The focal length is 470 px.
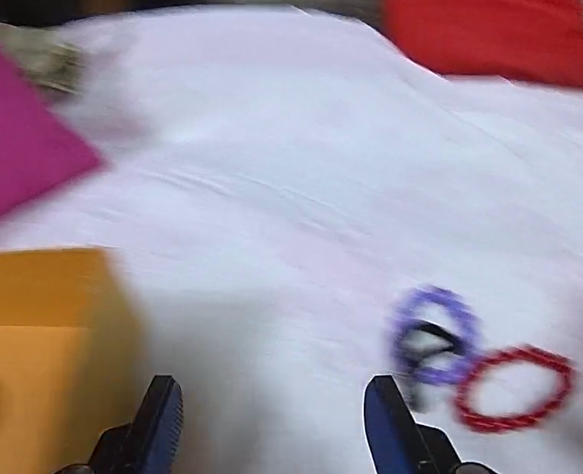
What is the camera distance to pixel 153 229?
337mm

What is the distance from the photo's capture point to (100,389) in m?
0.18

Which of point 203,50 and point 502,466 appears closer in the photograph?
point 502,466

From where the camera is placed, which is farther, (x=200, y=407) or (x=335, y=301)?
(x=335, y=301)

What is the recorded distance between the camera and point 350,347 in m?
0.25

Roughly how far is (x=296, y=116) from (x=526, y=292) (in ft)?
1.01

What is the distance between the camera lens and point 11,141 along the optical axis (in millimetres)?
367

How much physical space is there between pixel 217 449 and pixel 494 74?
2.281 ft

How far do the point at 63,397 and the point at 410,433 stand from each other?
0.416 feet

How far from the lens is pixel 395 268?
0.29 m

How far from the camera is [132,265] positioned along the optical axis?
12.07 inches

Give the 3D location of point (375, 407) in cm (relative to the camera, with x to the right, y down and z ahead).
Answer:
(2.0, 3.9, 10.3)

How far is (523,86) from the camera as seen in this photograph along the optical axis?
1.922 ft

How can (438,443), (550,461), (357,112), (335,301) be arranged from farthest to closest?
(357,112) → (335,301) → (550,461) → (438,443)

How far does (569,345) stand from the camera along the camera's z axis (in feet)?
0.78

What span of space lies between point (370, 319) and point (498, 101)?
1.310 feet

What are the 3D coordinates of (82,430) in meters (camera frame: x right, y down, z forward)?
(-0.081, 0.075, 0.159)
